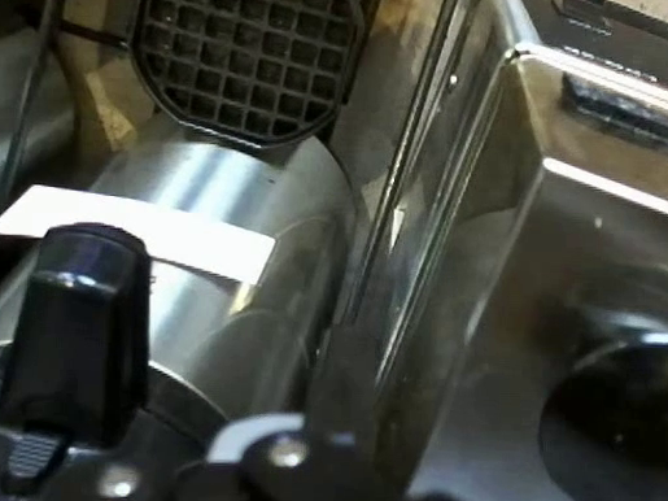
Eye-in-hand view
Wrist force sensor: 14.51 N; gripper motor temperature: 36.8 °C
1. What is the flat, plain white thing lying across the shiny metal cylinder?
A white strip
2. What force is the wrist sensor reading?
The wrist force sensor reads 14.51 N.
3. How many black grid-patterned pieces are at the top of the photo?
Just one
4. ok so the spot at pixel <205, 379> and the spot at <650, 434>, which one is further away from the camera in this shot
the spot at pixel <205, 379>
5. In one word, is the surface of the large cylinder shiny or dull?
Shiny
